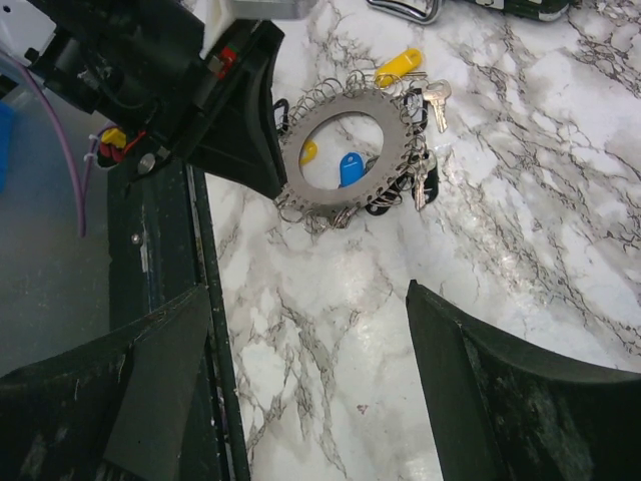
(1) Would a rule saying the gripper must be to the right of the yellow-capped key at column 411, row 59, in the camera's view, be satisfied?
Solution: no
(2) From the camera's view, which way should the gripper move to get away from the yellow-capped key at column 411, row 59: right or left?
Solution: left
